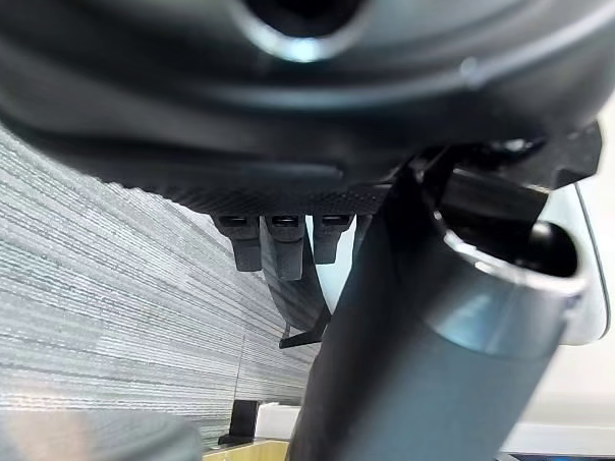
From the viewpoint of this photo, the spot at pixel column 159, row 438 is 43.5cm away.
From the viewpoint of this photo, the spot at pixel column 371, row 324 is 7.4cm away.
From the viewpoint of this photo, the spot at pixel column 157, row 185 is 7.3cm away.
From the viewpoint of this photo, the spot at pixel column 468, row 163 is 6.1cm away.
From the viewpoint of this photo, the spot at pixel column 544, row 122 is 5.4cm away.
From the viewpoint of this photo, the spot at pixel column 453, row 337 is 6.2cm away.
